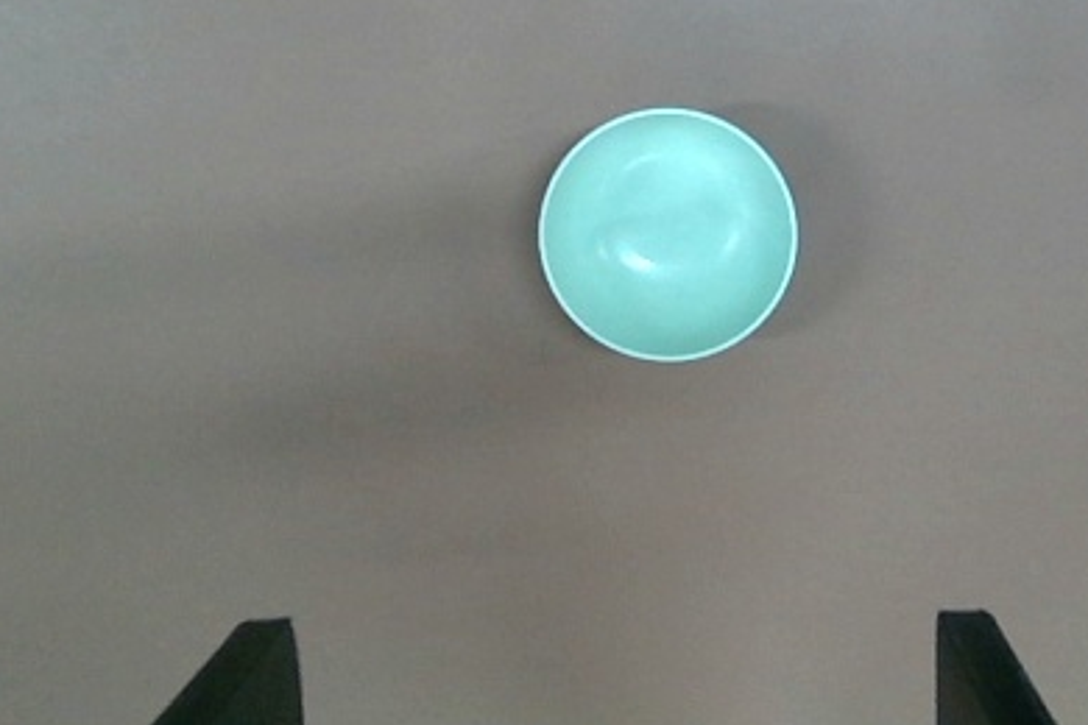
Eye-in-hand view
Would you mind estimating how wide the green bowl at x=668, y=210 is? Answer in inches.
about 5.4 in

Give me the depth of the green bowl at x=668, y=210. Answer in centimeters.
about 60.0 cm

